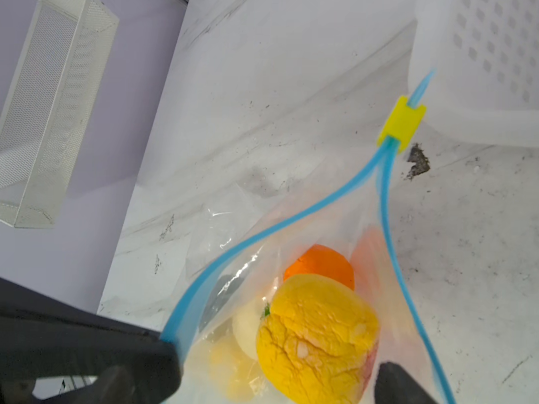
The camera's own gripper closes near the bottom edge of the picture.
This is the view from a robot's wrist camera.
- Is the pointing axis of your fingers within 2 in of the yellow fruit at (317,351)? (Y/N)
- N
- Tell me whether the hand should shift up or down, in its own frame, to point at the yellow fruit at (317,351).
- down
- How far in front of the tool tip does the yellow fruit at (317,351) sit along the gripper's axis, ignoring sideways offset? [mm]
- 49 mm
